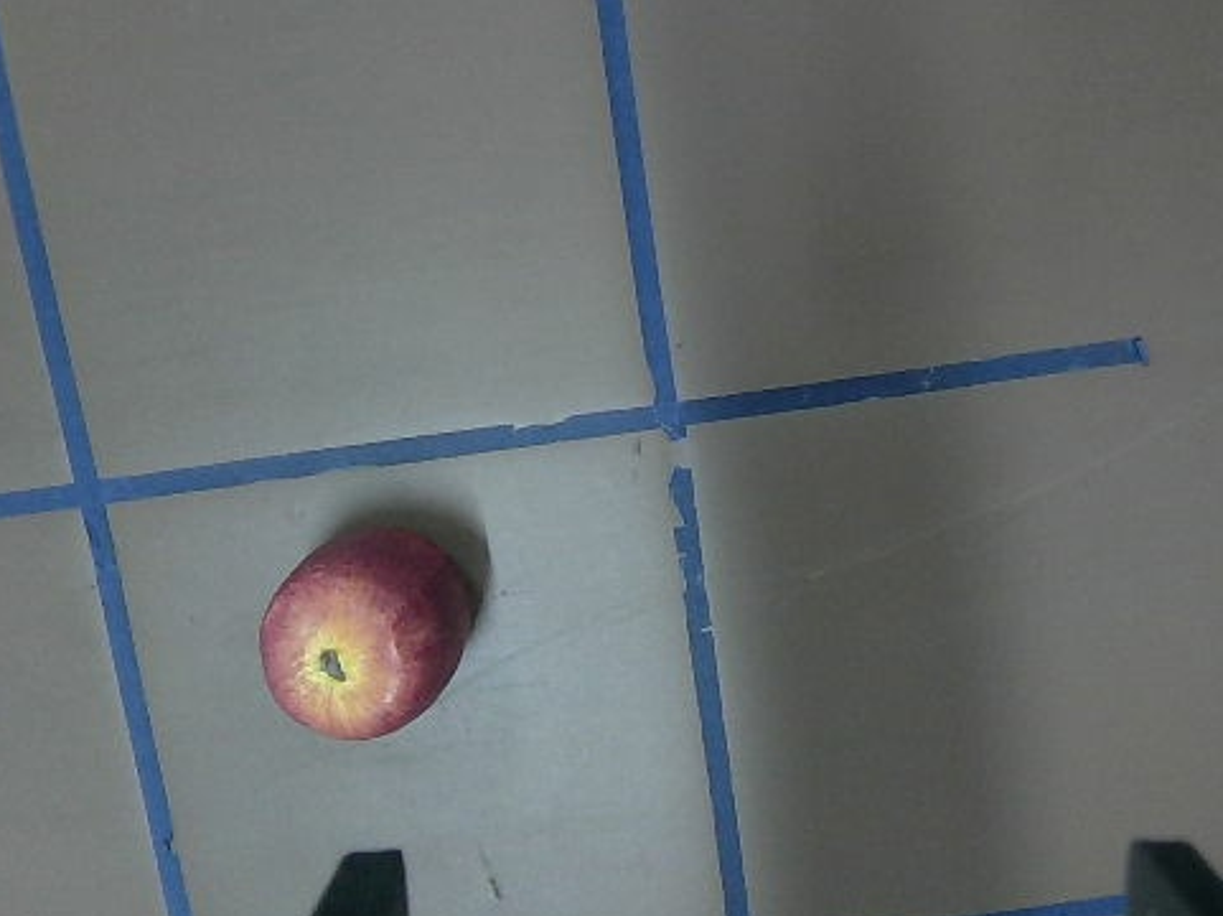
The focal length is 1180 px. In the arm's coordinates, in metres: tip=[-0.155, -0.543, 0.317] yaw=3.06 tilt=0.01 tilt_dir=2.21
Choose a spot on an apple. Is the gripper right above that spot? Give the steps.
Apple: at (364, 632)
Spot straight below the gripper: (700, 493)
Error right in the picture ≈ -0.122 m
Error up in the picture ≈ -0.038 m
Picture right, in the arm's axes = (cos(yaw), sin(yaw)) = (cos(3.06), sin(3.06)) = (-0.997, 0.082)
Picture up, in the arm's axes = (-sin(yaw), cos(yaw)) = (-0.082, -0.997)
Move = error right × picture right + error up × picture up = -0.122 × (-0.997, 0.082) + (-0.038) × (-0.082, -0.997) = (0.125, 0.028) m
Target = tip + move = (-0.155, -0.543) + (0.125, 0.028) = (-0.030, -0.515) m
Distance to move = √(0.125² + 0.028²) = 0.128 m
Lined up (within 0.02 m)? 0.128 ≥ 0.02, so no
